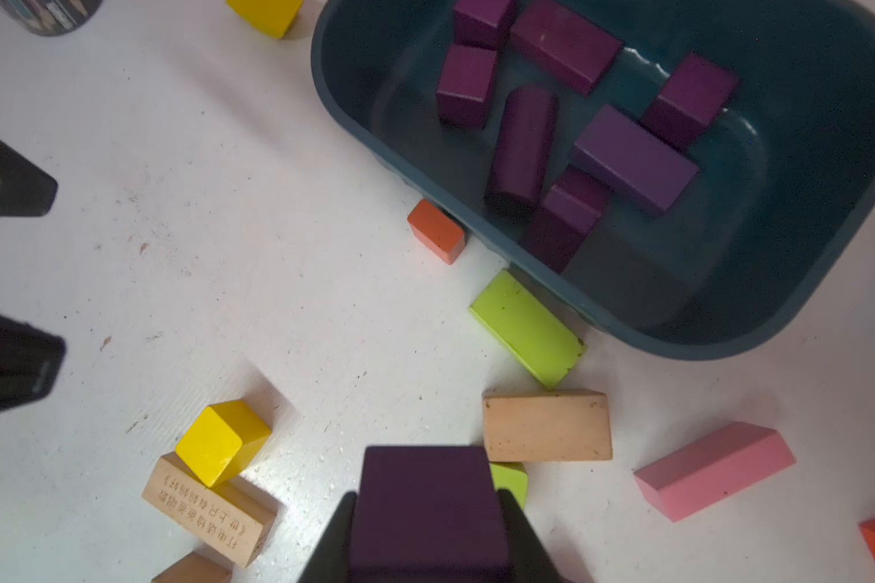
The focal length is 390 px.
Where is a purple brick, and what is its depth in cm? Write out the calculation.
Location: (557, 39)
Opposite edges: (520, 14), (606, 71)
Span in pixels = sqrt((606 - 520)**2 + (71 - 14)**2) = 103 px
Physical span ~ 6.0 cm
Distance from the camera = focal length * physical span / span in pixels = 390 * 6.0 / 103 = 22.7 cm
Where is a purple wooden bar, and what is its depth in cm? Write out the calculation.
Location: (484, 14)
Opposite edges: (458, 0), (513, 20)
Span in pixels = sqrt((513 - 458)**2 + (20 - 0)**2) = 59 px
Physical span ~ 3.3 cm
Distance from the camera = focal length * physical span / span in pixels = 390 * 3.3 / 59 = 21.8 cm
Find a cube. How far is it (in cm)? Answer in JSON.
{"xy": [225, 436], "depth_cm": 20.7}
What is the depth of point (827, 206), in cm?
16.5
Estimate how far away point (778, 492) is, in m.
0.194
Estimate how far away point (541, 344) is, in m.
0.205
